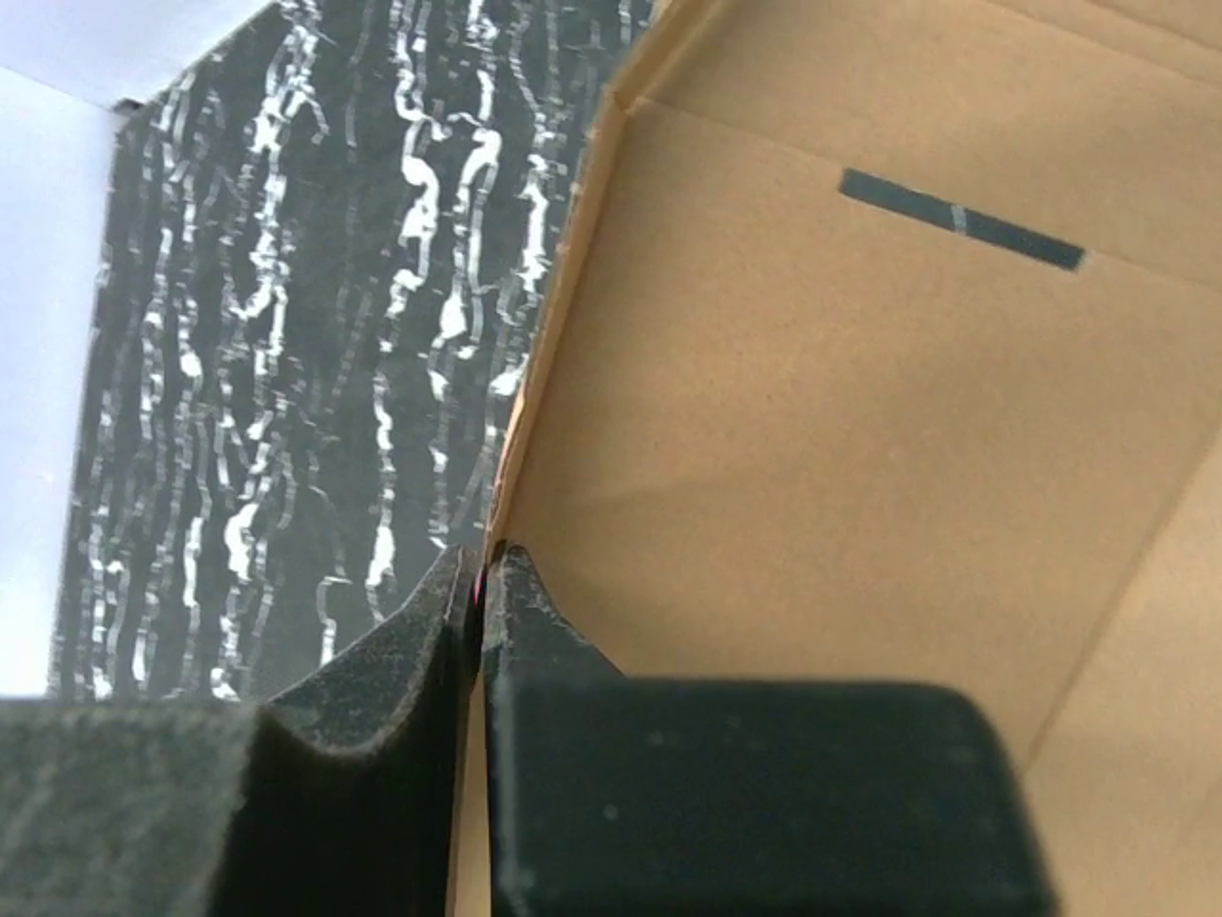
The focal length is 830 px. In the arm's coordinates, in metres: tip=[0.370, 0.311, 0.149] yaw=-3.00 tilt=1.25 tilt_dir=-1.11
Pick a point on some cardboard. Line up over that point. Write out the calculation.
Cardboard: at (902, 453)
Where the gripper would land: (655, 587)
Offset right in the picture ≈ 0.046 m
Offset up in the picture ≈ 0.030 m
Picture right, in the arm's axes = (cos(yaw), sin(yaw)) = (cos(-3.00), sin(-3.00)) = (-0.990, -0.141)
Picture up, in the arm's axes = (-sin(yaw), cos(yaw)) = (0.141, -0.990)
Move = offset right × picture right + offset up × picture up = 0.046 × (-0.990, -0.141) + 0.030 × (0.141, -0.990) = (-0.041, -0.036) m
New position = tip + move = (0.370, 0.311) + (-0.041, -0.036) = (0.329, 0.275) m
Length of the move = √((-0.041)² + (-0.036)²) = 0.055 m
Lined up before moving (within 0.02 m)? 0.055 ≥ 0.02, so no
